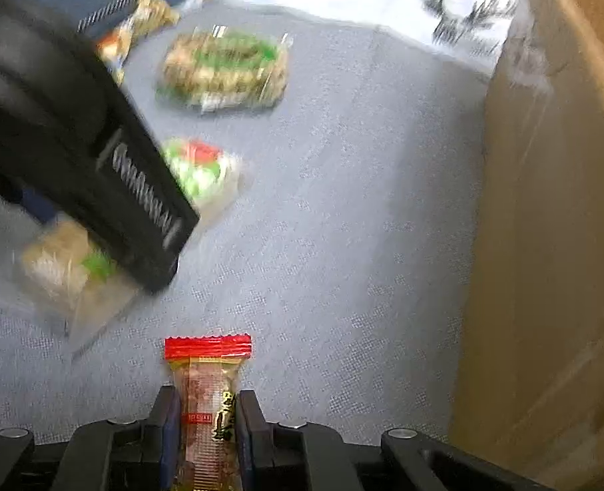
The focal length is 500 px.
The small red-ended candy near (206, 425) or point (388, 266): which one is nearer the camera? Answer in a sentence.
Between the small red-ended candy near (206, 425) and point (388, 266), the one that comes first in depth is the small red-ended candy near (206, 425).
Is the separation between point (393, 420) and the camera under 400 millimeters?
yes
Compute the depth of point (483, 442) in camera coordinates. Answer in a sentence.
Looking through the camera, point (483, 442) is about 14.0 centimeters away.
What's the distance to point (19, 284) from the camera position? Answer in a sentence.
The depth of point (19, 284) is 19.6 centimeters.
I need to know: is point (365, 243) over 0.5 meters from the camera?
no
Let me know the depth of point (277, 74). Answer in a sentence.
The depth of point (277, 74) is 30.1 centimeters.
